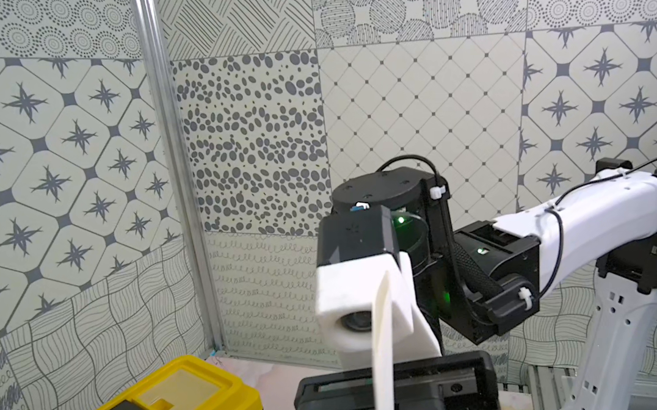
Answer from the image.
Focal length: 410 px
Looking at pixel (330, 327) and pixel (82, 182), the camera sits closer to pixel (330, 327).
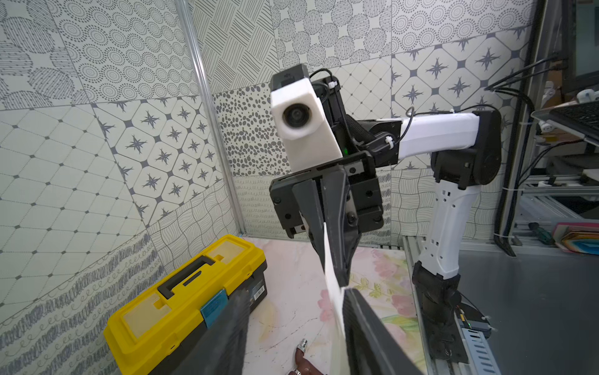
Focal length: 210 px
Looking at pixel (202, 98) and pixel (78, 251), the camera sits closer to pixel (78, 251).
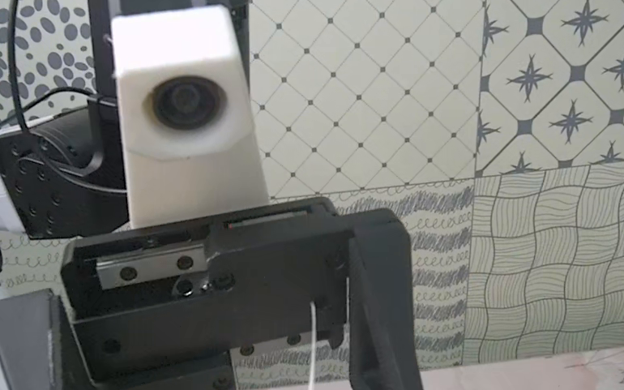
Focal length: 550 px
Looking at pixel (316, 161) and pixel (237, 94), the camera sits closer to pixel (237, 94).
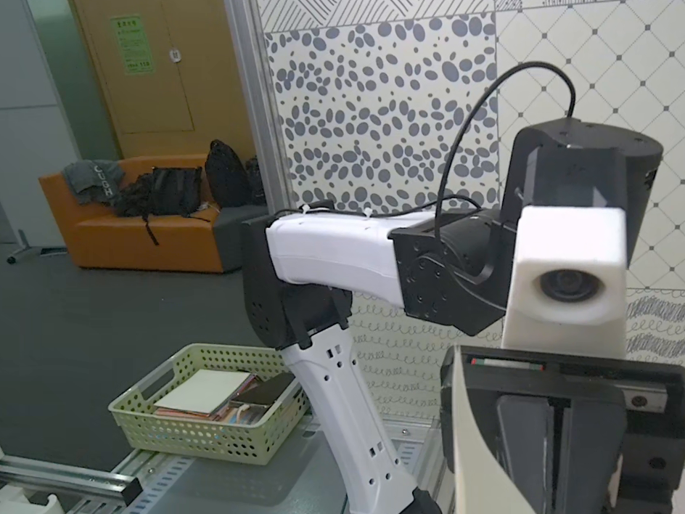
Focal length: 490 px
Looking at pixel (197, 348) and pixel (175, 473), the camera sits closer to pixel (175, 473).
